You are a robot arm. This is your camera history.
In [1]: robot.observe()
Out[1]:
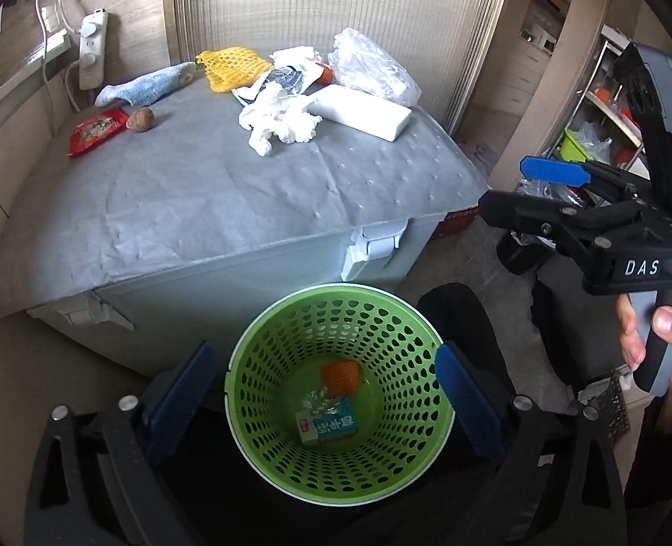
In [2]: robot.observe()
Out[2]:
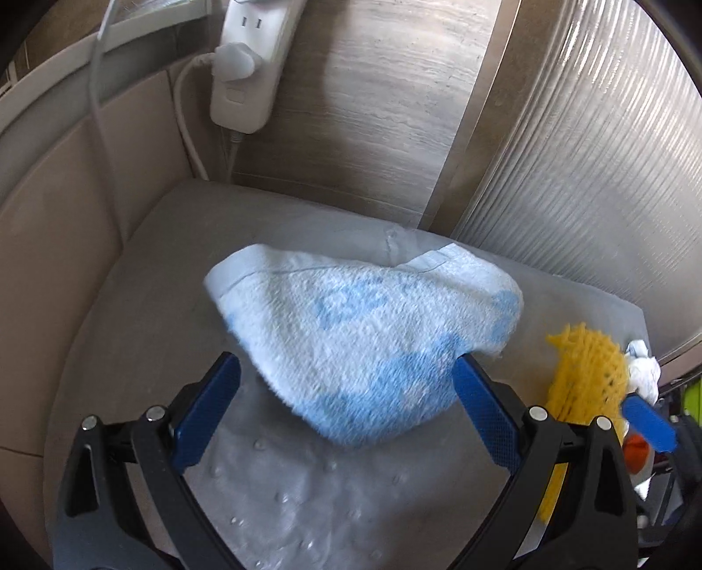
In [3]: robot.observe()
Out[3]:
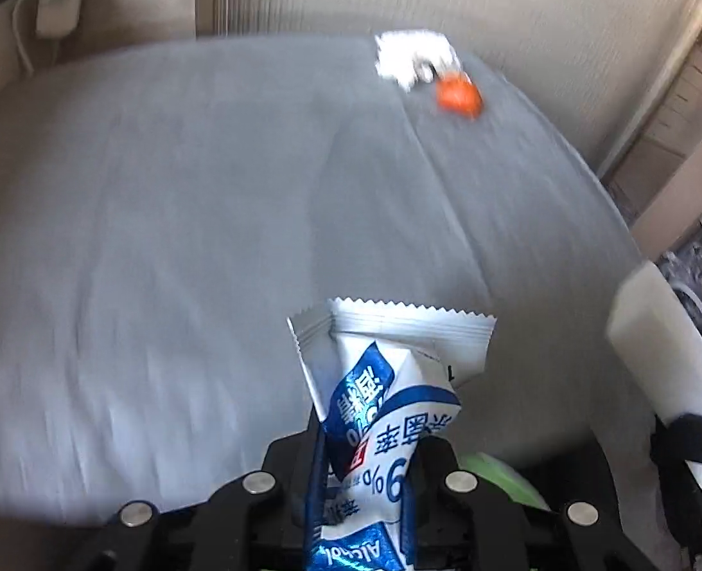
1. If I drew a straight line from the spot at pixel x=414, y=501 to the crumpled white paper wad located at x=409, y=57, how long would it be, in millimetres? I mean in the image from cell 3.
328 millimetres
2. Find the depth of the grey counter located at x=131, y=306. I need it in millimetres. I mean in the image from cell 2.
118 millimetres
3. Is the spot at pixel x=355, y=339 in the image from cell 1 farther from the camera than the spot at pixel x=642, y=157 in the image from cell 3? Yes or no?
No
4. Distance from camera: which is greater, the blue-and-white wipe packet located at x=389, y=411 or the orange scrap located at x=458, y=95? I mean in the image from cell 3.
The orange scrap
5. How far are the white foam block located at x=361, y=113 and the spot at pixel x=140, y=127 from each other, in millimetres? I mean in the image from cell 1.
240 millimetres
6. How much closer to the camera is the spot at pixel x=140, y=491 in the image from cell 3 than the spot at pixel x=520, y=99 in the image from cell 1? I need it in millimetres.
1868 millimetres
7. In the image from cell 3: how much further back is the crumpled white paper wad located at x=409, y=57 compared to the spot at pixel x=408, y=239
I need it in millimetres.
97 millimetres
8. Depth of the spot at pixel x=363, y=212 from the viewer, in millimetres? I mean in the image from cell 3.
204 millimetres
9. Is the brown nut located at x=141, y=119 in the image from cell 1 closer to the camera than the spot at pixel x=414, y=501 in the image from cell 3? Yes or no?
No
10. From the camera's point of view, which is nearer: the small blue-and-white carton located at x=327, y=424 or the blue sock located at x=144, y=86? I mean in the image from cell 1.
The blue sock
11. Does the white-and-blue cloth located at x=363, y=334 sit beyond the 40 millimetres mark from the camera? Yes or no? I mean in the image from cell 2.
Yes
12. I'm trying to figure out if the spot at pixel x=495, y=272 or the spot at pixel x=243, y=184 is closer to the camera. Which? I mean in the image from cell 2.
The spot at pixel x=495, y=272
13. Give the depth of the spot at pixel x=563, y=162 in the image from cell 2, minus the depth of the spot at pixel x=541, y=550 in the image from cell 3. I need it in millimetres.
97 millimetres
